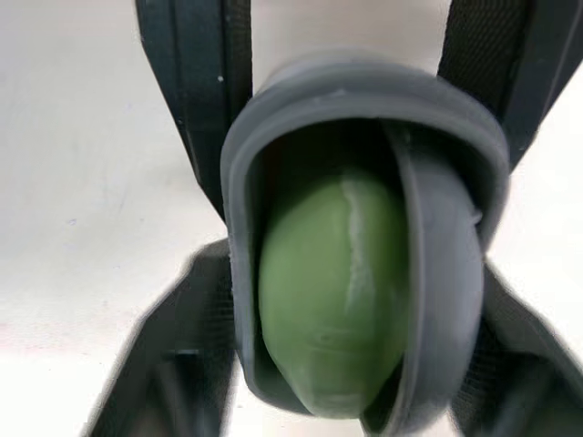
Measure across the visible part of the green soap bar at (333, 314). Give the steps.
Physical size ≈ 4.3 cm
Edges: (333, 174), (333, 417)
Size in pixels = 417 − 174 = 243 px
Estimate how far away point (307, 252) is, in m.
0.055
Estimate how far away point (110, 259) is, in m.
0.134
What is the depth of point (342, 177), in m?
0.057
